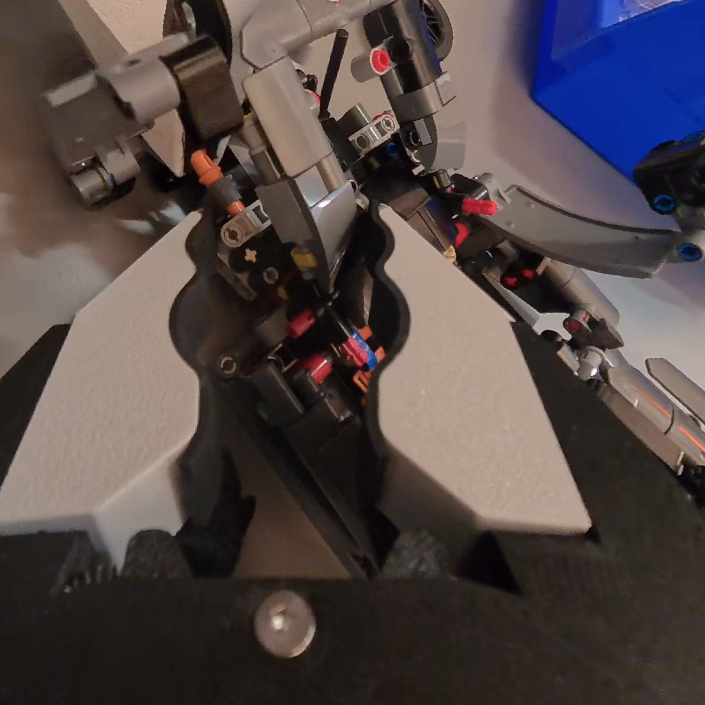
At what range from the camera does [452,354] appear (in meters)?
0.09

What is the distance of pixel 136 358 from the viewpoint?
3.26 inches

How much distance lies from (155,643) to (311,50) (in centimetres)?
21.1

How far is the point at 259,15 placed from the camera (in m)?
0.10

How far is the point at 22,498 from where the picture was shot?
6.3 cm

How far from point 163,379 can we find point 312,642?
43 millimetres

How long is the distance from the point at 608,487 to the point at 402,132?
117 millimetres

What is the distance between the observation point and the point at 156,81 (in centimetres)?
9.4

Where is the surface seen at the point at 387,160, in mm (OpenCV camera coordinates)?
(11, -63, 161)

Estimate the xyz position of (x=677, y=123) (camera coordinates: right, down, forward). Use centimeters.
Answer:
(16.6, -12.1, 27.2)

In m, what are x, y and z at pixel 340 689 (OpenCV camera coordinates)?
(-0.002, 0.029, 0.051)

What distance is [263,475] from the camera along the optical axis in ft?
0.56

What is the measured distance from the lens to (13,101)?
132 millimetres

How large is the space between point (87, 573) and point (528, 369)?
0.07 m

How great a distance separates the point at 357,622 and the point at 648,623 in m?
0.03

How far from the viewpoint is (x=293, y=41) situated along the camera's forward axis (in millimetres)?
109

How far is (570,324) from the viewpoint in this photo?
17.6 cm
